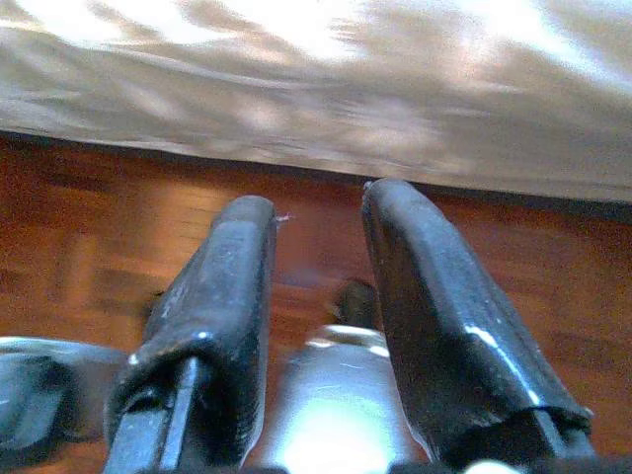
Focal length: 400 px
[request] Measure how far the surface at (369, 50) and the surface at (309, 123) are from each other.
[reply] They're about 107 millimetres apart.
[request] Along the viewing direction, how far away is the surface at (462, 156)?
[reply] Depth: 400 millimetres.
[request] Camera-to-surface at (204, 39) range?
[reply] 304 millimetres.
